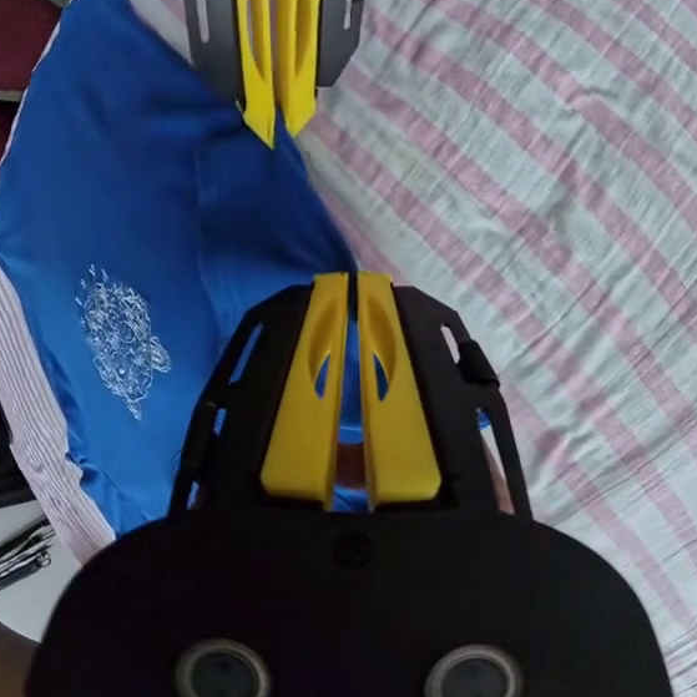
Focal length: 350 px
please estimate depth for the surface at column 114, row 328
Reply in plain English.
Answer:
Around 14.3 inches.
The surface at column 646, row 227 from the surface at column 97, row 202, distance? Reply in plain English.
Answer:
Roughly 20.6 inches in a straight line.
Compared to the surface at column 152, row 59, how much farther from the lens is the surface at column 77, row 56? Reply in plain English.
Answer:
1.8 inches, approximately.
